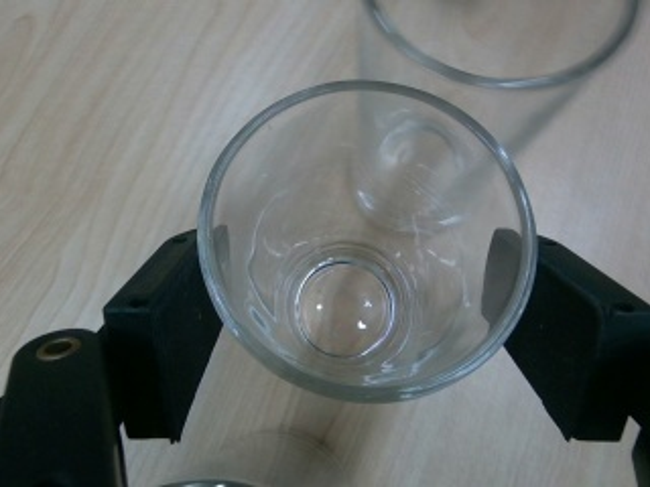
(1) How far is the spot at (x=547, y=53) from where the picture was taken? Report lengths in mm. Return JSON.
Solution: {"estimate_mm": 220}
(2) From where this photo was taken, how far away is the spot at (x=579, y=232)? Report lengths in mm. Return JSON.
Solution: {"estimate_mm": 195}
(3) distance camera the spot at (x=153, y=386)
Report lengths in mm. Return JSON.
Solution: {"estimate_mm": 73}
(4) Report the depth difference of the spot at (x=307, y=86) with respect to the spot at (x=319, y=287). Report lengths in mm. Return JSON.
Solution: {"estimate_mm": 37}
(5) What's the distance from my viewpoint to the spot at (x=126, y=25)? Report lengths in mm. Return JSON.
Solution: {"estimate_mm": 230}
